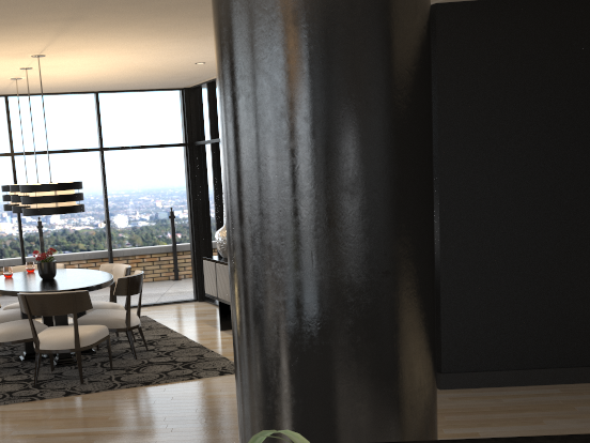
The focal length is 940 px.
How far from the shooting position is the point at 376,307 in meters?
3.20

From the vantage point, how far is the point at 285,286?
10.2 feet

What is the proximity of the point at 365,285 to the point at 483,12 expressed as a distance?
13.7 ft

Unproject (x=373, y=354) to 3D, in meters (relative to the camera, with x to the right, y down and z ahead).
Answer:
(0.27, 0.45, 3.20)

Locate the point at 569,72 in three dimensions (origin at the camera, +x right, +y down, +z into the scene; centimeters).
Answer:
(189, -101, 691)

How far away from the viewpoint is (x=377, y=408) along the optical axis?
10.6ft

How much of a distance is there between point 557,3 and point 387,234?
4.22m

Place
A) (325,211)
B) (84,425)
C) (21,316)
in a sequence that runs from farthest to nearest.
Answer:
(21,316) → (84,425) → (325,211)

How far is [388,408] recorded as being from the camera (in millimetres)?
3245

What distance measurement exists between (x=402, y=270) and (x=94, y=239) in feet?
30.2

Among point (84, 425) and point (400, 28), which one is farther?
point (84, 425)

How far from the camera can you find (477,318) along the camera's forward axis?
276 inches

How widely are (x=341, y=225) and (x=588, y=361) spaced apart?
14.8 feet

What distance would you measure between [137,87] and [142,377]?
4916mm

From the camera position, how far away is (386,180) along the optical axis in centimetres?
321

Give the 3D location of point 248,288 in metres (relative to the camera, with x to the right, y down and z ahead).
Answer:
(-0.15, 0.22, 3.15)

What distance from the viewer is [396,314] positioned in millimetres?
3259

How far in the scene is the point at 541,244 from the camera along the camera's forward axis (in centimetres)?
698

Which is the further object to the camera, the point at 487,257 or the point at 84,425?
the point at 487,257

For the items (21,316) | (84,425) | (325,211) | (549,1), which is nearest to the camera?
(325,211)

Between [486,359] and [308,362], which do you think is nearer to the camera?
[308,362]

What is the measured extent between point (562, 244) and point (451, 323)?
3.15 feet

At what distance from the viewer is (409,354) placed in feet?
10.9
